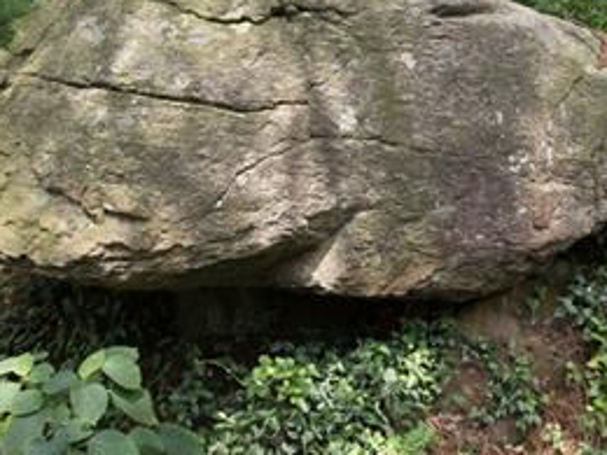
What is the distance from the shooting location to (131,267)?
2379 millimetres

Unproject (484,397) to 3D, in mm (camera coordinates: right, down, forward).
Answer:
(797, 717, 2635)

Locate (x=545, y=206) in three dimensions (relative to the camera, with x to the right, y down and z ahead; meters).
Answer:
(1.08, -0.09, 2.55)

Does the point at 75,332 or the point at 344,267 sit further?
the point at 75,332

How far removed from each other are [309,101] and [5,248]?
128cm

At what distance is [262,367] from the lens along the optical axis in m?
2.64

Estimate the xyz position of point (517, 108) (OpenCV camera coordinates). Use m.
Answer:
(0.96, -0.53, 2.52)

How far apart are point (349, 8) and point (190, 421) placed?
1.85 m

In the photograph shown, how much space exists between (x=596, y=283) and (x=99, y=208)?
222cm

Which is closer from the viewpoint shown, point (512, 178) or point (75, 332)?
point (512, 178)

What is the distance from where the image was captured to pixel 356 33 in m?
2.51

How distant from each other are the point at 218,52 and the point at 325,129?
0.53 metres

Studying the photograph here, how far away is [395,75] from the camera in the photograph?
2474 mm

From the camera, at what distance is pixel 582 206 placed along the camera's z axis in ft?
8.52

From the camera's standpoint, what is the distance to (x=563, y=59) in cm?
260

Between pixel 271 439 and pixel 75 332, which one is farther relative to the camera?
pixel 75 332

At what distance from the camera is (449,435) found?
8.38 ft

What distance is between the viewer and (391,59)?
249 centimetres

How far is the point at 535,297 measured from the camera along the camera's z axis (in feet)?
9.33

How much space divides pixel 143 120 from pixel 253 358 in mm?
1166

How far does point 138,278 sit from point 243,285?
460 millimetres
